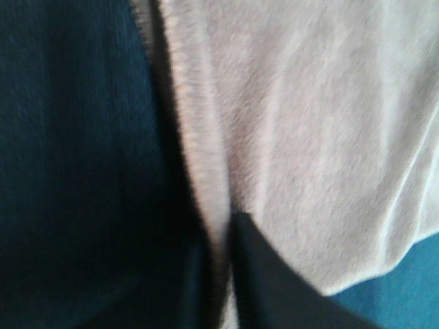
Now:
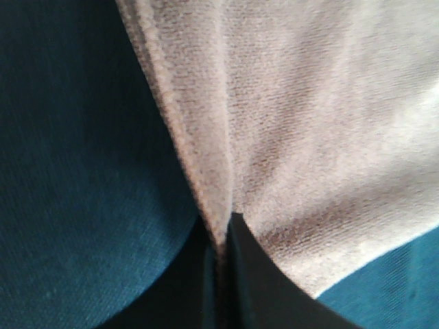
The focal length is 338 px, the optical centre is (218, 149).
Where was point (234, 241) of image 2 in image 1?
on the gripper
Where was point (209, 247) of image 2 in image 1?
on the gripper
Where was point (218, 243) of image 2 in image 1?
on the gripper
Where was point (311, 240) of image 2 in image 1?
out of view
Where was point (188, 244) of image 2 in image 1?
on the gripper
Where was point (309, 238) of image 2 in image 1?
out of view
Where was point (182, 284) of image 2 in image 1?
on the gripper
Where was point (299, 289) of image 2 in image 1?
on the gripper
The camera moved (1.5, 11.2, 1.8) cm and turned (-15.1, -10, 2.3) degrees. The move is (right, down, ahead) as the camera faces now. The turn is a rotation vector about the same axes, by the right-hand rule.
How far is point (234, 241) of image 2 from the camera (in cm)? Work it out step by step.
Same point in image 1: it moves with the camera, so can't triangulate
Estimated depth ≈ 9.4 cm
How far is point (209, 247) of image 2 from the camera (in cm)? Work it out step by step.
Same point in image 1: it moves with the camera, so can't triangulate
Estimated depth ≈ 9.2 cm
